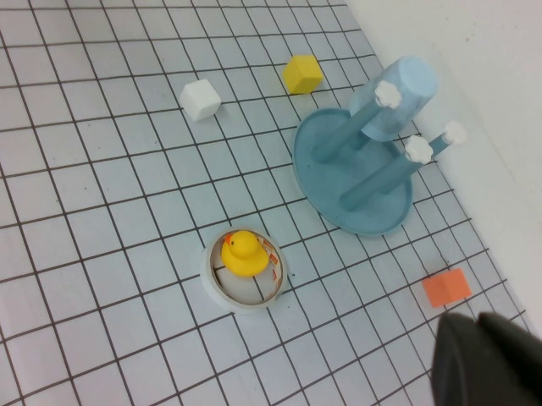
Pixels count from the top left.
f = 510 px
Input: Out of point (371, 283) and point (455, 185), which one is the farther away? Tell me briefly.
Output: Looks like point (455, 185).
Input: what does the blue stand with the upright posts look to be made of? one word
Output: Plastic
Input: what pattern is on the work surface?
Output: It has a grid of dark lines on a light background.
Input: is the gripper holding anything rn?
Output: No, the gripper doesn't appear to be holding anything.
